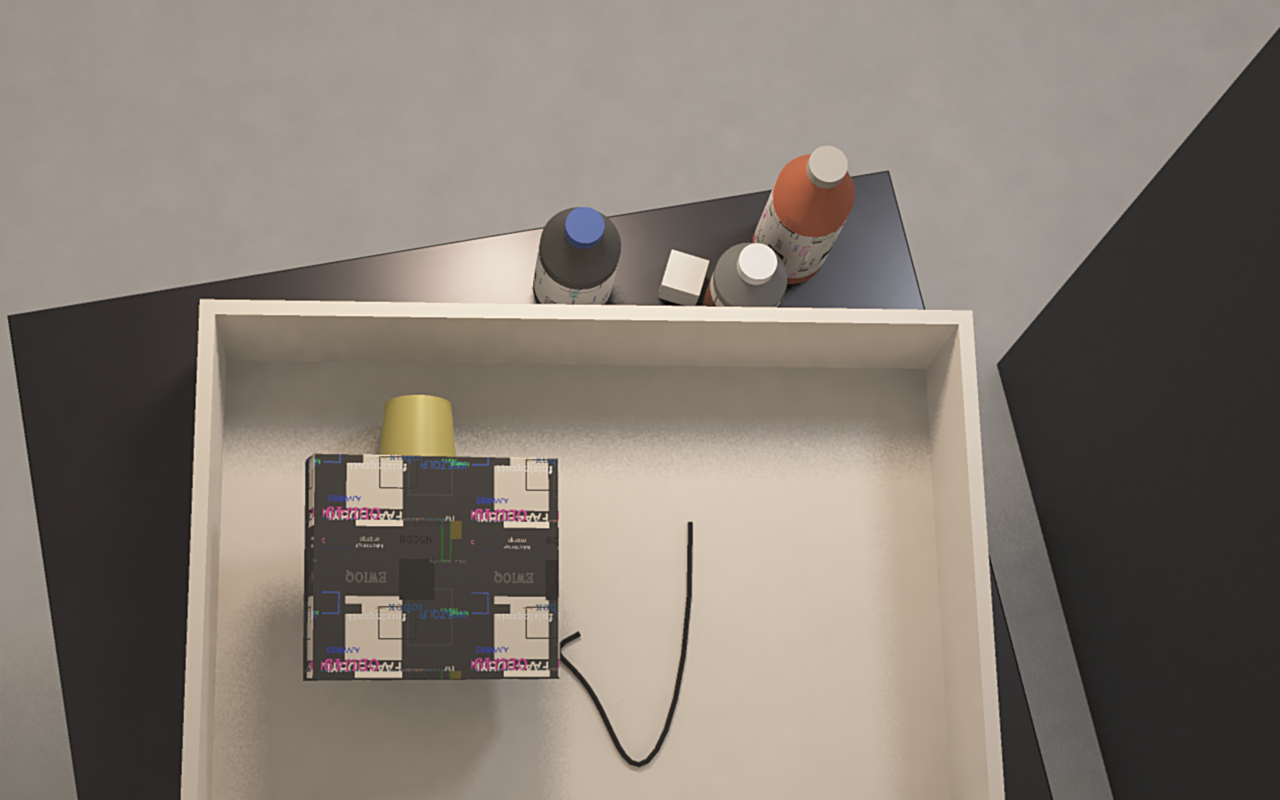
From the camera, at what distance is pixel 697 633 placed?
70.17 inches

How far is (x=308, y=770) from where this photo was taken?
1.720 metres

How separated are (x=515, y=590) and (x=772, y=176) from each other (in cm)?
116.7

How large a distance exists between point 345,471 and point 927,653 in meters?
0.497

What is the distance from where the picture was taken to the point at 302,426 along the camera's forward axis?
1.798 meters

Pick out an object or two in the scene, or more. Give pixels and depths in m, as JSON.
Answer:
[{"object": "block", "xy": [683, 279], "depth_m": 1.837}, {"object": "box", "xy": [430, 568], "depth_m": 1.655}]

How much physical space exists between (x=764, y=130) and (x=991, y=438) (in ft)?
1.541

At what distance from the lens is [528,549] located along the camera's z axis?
5.500 feet

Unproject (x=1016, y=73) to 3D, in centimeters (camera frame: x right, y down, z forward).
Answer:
(47.3, -41.0, 280.5)

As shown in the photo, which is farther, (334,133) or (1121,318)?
(334,133)

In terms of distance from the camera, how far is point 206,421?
5.483 feet

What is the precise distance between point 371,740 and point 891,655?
1.375ft

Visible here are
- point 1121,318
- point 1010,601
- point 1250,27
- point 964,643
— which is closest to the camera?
point 964,643

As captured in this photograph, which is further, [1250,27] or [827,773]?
[1250,27]

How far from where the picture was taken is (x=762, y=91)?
276.2 cm

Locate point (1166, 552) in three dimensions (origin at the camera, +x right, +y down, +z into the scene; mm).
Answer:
(533, 155, 2262)

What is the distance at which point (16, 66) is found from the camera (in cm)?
267.1

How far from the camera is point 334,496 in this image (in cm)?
164.2
